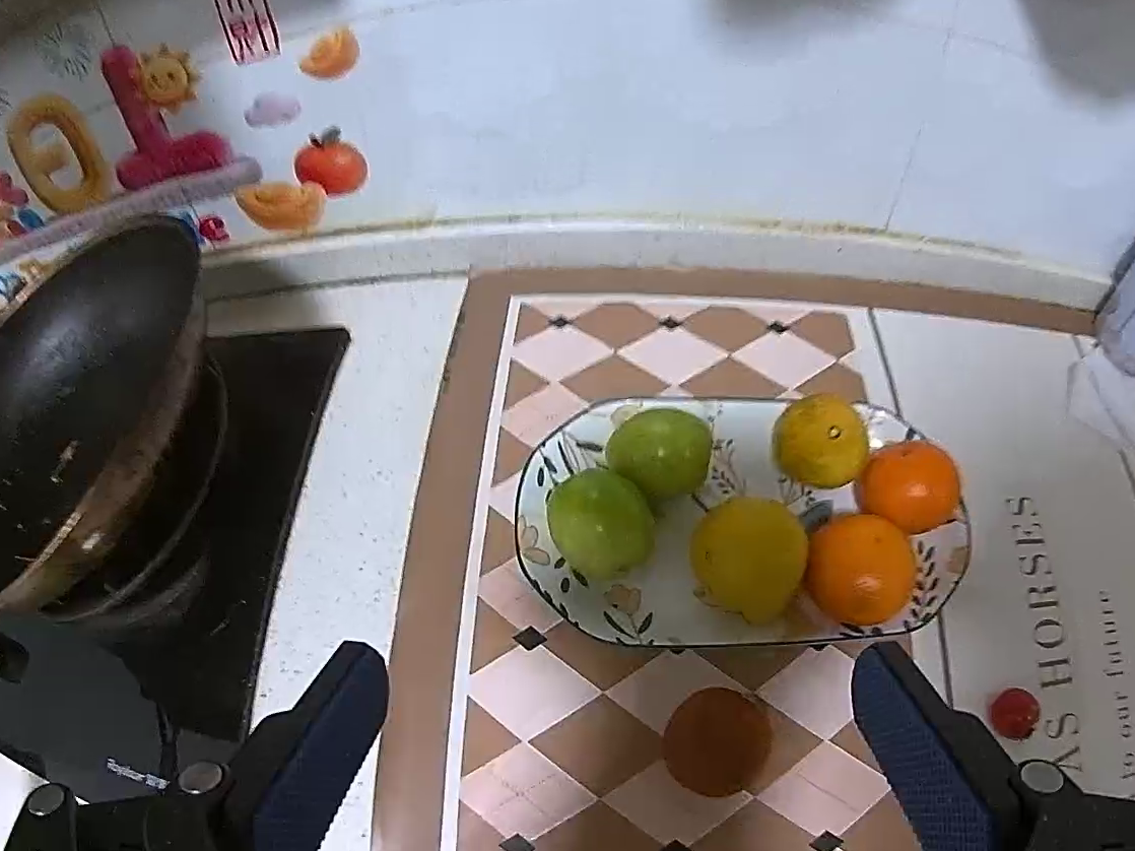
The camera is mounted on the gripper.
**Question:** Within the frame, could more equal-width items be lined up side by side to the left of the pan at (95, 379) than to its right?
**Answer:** no

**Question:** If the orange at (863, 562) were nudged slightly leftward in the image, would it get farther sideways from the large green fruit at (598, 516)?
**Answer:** no

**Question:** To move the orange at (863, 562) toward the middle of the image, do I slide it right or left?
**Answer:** left

